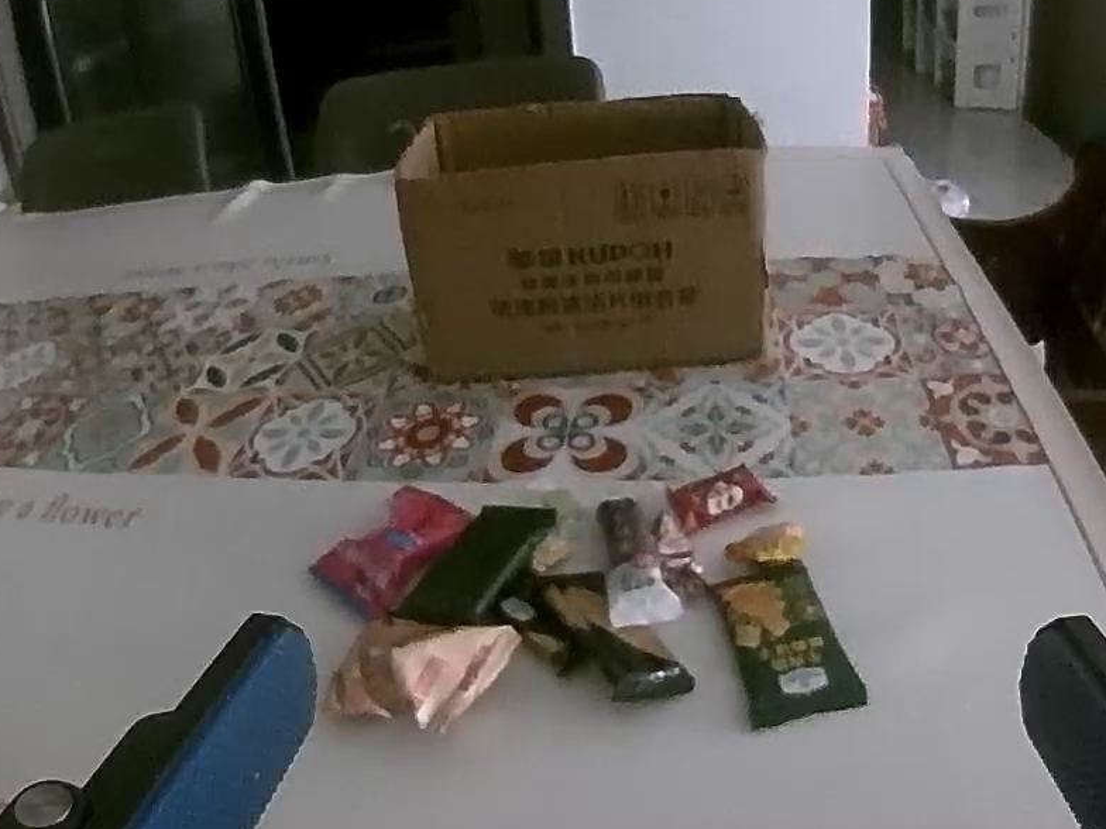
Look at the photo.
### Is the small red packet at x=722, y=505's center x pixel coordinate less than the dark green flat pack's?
No.

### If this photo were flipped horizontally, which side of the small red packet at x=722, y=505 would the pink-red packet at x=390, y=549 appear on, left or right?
Right.

